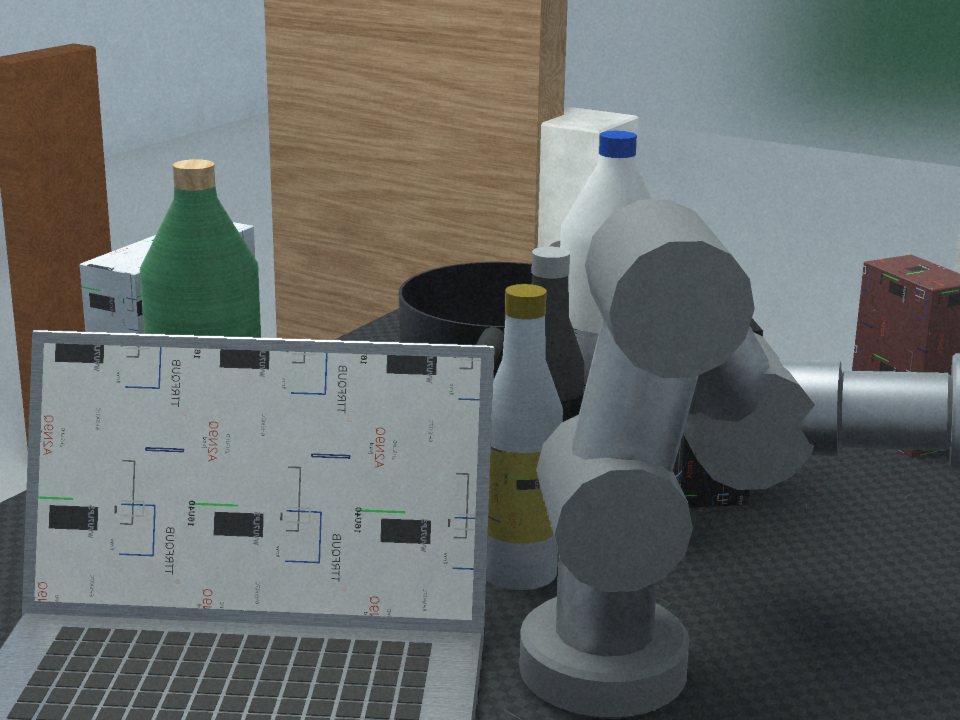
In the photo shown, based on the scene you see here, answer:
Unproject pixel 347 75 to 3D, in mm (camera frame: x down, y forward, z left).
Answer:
(-509, 2676, 237)

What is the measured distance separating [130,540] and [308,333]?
6.060ft

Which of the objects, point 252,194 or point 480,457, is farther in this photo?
point 252,194

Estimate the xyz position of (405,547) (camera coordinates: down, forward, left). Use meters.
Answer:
(0.133, 1.063, 0.053)

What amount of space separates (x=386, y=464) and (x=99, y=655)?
236 millimetres

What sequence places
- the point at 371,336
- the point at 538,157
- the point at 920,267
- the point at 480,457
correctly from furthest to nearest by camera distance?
the point at 538,157
the point at 371,336
the point at 920,267
the point at 480,457

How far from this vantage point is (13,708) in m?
0.965

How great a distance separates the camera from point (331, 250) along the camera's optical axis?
2817 mm

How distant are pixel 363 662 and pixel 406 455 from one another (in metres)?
0.148

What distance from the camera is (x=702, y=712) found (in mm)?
994

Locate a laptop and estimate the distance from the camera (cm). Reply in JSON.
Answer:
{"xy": [252, 530], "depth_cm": 106.9}

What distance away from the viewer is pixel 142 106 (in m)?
5.595

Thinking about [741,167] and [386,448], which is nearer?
[386,448]

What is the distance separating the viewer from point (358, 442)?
106.5 centimetres

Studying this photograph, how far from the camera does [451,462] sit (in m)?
1.062

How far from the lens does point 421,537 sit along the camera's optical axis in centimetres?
106.2

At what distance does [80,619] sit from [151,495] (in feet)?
0.335

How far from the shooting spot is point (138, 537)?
107.3 cm
